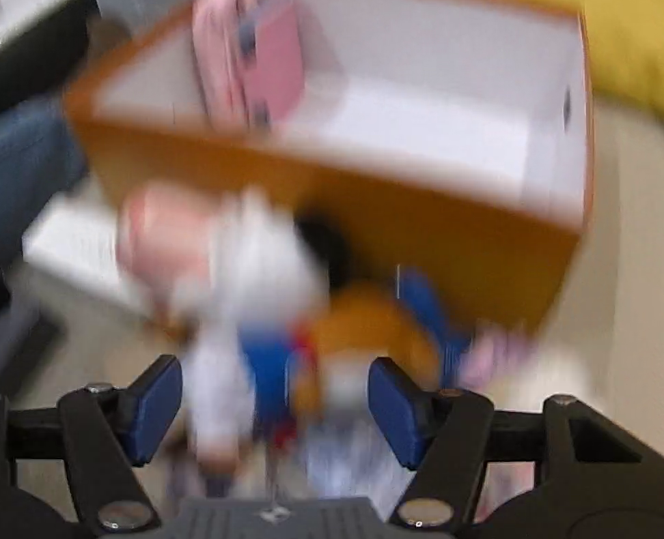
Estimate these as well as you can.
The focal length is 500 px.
the spot at pixel (587, 273) z distance from camera:
0.320 metres
distance between the spot at pixel (140, 106) and the spot at pixel (70, 386):
0.195 metres
farther one between the pink wallet @ (268, 69) and the spot at pixel (104, 69):
the pink wallet @ (268, 69)
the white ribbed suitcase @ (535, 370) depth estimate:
white ribbed suitcase not visible
